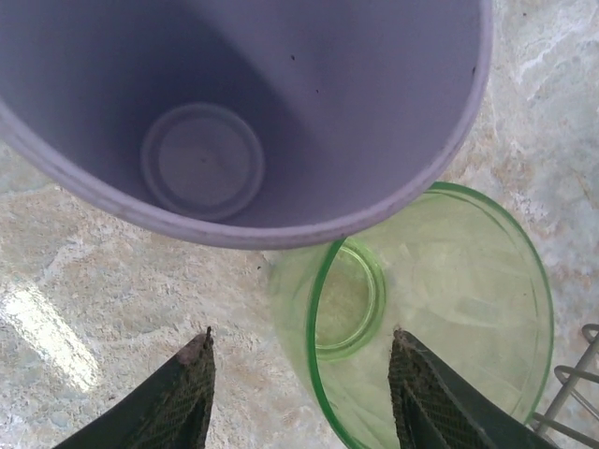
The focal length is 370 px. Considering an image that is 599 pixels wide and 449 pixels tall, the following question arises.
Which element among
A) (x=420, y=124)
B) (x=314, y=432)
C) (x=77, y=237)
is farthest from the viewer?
(x=314, y=432)

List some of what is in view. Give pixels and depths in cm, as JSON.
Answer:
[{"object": "lilac cup", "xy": [282, 94], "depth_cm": 14.7}]

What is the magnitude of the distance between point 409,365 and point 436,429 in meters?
0.015

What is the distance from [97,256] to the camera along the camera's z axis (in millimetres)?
158

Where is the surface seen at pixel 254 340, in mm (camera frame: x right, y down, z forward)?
(-21, 55, 176)

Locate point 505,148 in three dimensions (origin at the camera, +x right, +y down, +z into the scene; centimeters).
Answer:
(13.4, -5.0, 23.5)

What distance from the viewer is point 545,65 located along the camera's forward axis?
0.252 m

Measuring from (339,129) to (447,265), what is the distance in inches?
5.37

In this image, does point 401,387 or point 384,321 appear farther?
point 384,321

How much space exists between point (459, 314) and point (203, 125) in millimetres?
174

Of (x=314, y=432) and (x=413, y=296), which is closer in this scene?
(x=314, y=432)

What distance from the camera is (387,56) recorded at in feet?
0.298

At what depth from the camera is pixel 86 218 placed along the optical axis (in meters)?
0.158

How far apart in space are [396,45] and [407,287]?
0.476 ft

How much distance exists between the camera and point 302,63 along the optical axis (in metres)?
0.126

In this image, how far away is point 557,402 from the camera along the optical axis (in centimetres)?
23.1

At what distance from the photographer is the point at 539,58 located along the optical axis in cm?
25.1

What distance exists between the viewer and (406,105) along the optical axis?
0.267 ft
